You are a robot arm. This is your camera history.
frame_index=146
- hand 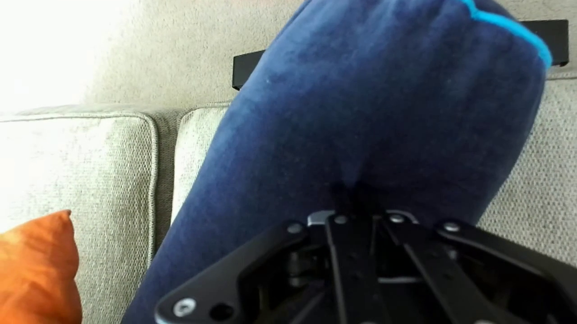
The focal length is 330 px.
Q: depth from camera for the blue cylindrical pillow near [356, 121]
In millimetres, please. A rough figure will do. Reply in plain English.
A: The blue cylindrical pillow near [356, 121] lies at roughly 144 mm from the camera.
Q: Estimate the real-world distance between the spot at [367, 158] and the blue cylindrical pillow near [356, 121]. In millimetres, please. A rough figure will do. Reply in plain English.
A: The 3D distance between the spot at [367, 158] and the blue cylindrical pillow near [356, 121] comes to 18 mm.
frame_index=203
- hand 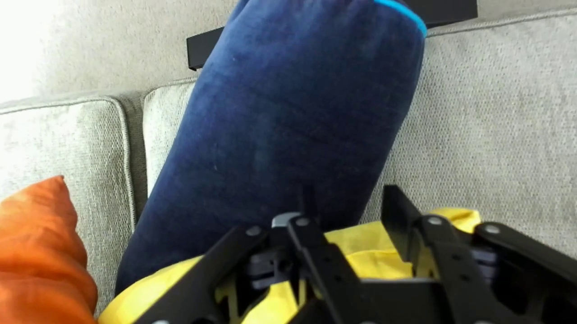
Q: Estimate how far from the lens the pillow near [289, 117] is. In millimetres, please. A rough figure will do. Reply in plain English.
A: The pillow near [289, 117] sits 229 mm from the camera.
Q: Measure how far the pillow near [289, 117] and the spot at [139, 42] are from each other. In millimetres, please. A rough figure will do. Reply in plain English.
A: In the real scene, the pillow near [289, 117] and the spot at [139, 42] are separated by 954 mm, point to point.
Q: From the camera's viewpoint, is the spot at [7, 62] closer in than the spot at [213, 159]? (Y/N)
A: N
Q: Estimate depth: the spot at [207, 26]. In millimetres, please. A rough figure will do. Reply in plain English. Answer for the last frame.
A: The image puts the spot at [207, 26] at a depth of 935 mm.
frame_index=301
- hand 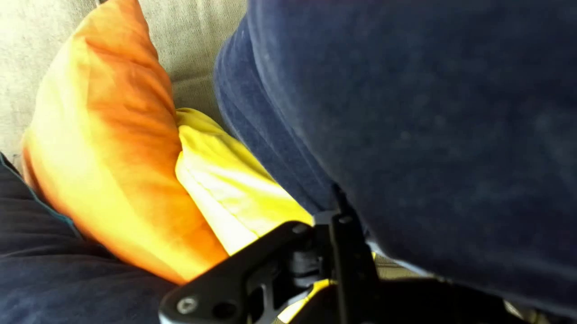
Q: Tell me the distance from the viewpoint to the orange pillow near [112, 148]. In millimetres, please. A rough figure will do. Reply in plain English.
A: The image puts the orange pillow near [112, 148] at a depth of 312 mm.
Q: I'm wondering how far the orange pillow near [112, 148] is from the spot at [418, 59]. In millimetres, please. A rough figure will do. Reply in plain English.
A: Between the spot at [418, 59] and the orange pillow near [112, 148], the distance is 289 mm.
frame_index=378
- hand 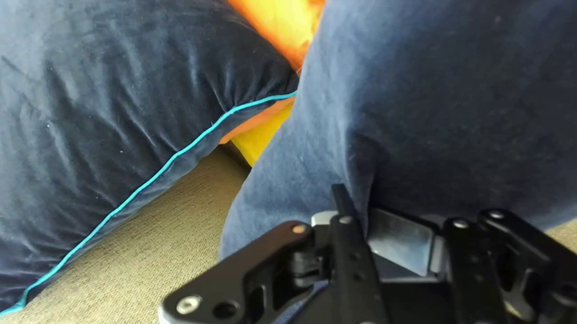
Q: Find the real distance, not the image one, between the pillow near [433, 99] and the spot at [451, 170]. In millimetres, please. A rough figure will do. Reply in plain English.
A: Measured point to point, the pillow near [433, 99] and the spot at [451, 170] are 30 mm apart.
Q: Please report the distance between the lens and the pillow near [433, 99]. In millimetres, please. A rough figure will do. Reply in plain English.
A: The pillow near [433, 99] has a depth from the camera of 116 mm.
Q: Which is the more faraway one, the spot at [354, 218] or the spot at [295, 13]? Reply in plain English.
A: Between the spot at [295, 13] and the spot at [354, 218], the one that lies farther from the camera is the spot at [295, 13].
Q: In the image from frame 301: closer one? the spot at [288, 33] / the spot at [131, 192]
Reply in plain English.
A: Of the spot at [288, 33] and the spot at [131, 192], the lower depth value goes to the spot at [288, 33].
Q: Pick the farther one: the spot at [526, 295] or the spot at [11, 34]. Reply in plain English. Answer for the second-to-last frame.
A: Out of the spot at [526, 295] and the spot at [11, 34], the one further from the camera is the spot at [11, 34].
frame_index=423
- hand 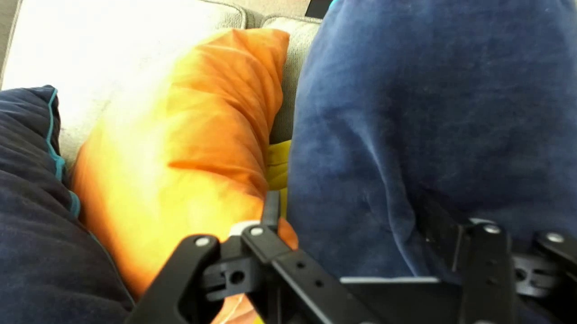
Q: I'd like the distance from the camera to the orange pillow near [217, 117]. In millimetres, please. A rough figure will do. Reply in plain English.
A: Measured from the camera, the orange pillow near [217, 117] is 238 mm away.
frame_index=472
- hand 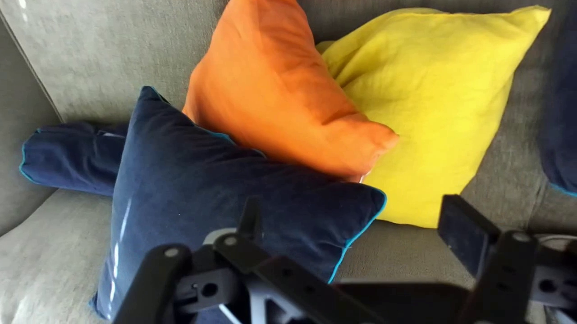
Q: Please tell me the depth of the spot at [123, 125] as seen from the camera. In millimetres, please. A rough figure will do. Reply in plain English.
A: The camera sees the spot at [123, 125] at a depth of 777 mm.
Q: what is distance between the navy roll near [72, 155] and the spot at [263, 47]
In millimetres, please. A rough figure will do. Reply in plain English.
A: The actual distance between the navy roll near [72, 155] and the spot at [263, 47] is close to 568 mm.
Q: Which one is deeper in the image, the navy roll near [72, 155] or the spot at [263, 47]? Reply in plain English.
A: Measured from the camera, the farther of the spot at [263, 47] and the navy roll near [72, 155] is the navy roll near [72, 155].
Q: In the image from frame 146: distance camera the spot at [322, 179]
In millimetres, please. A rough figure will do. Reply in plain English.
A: The camera is separated from the spot at [322, 179] by 155 mm.
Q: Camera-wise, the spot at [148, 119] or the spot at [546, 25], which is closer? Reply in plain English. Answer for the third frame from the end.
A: In the comparison between the spot at [148, 119] and the spot at [546, 25], the closer to the camera is the spot at [546, 25].
